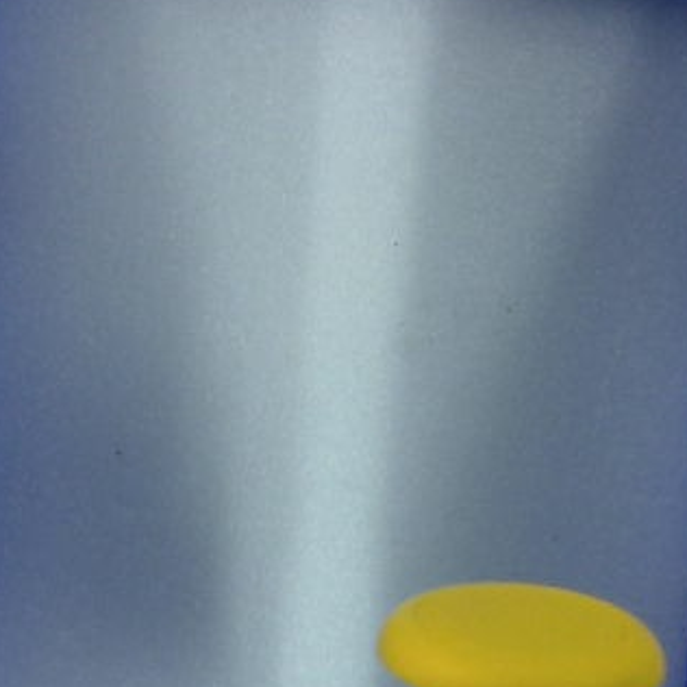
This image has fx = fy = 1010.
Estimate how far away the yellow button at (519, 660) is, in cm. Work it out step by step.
Physical span ~ 4.1 cm
Endpoints: (383, 660), (664, 660)
Apparent span = 664 - 383 = 281 px
Depth = focal length * physical span / apparent span = 1010 * 4.1 / 281 = 14.7 cm
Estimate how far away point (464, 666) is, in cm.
14.0
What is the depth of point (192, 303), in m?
0.23
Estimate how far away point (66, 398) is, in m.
0.23
